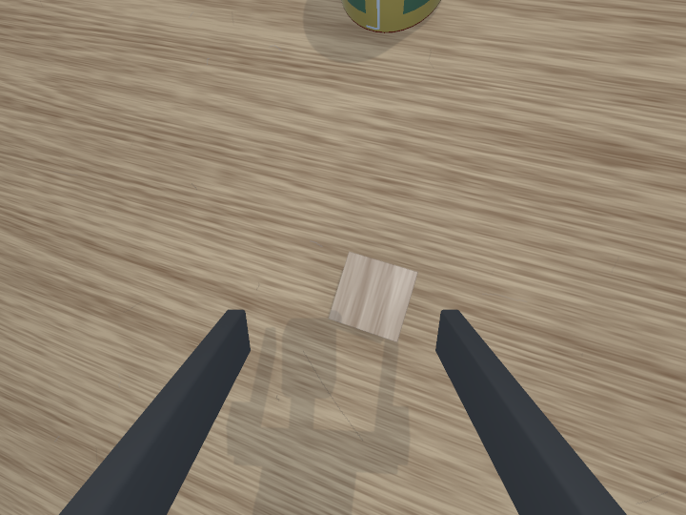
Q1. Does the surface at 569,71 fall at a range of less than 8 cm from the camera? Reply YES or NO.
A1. NO

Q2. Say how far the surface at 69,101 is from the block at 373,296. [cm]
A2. Around 30.3 cm, point to point.

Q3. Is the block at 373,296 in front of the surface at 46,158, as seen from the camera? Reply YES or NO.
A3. YES

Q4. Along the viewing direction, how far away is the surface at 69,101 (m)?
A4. Close to 0.220 m.

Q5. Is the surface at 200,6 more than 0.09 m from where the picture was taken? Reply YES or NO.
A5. YES

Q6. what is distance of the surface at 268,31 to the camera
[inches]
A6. It's roughly 7.8 in from the lens.

